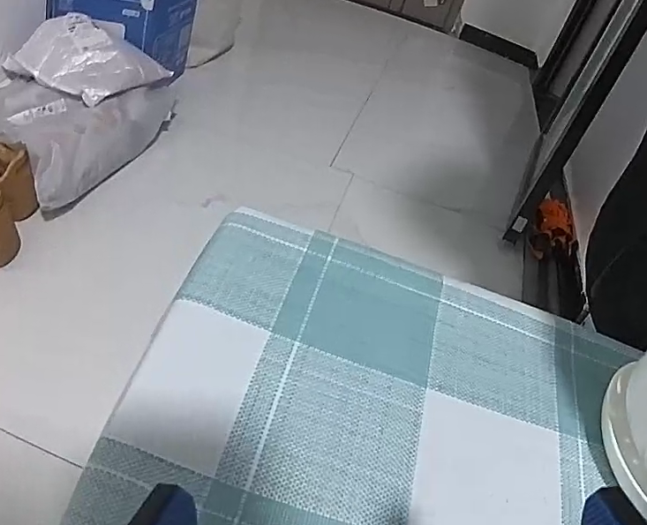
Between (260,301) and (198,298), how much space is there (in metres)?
0.029

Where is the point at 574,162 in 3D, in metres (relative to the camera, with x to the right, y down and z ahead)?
(0.620, -0.272, 1.260)

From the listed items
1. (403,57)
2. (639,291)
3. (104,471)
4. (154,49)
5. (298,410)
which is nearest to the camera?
(104,471)

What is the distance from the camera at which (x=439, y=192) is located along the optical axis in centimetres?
118.9

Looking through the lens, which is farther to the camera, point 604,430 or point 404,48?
point 404,48

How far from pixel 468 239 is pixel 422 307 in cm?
84.7

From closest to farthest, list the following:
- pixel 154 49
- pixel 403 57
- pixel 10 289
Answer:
pixel 10 289 → pixel 154 49 → pixel 403 57

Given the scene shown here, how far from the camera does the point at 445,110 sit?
5.081ft

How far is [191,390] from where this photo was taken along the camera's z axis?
8.05 inches

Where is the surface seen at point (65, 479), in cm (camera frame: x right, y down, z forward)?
(-31.3, 24.0, 55.5)

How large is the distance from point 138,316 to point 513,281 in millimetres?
691

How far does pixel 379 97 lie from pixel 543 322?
51.48 inches

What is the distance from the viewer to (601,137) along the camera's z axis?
1.127 meters

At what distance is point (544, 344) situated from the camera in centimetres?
27.7

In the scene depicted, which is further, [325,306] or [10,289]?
[10,289]

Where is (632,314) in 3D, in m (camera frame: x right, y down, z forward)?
(0.306, 0.043, 0.478)

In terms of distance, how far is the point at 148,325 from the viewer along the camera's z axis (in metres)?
0.748

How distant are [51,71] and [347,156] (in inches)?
26.14

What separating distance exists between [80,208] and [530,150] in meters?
1.226

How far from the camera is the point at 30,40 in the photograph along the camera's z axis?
0.952 metres

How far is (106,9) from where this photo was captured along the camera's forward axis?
39.89 inches

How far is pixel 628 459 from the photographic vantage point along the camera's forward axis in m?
0.209

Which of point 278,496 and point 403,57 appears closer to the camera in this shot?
point 278,496
